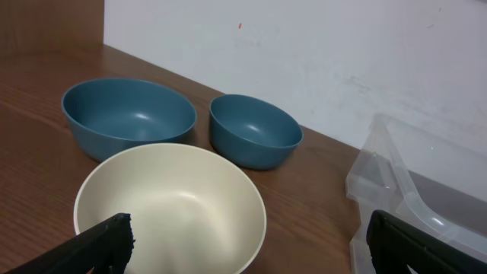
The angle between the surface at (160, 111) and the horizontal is 69 deg.
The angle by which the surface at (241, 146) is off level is 74 deg.
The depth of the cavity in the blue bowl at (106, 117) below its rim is 6cm.
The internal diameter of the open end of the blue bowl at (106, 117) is 15cm.
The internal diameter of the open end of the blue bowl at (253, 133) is 15cm.
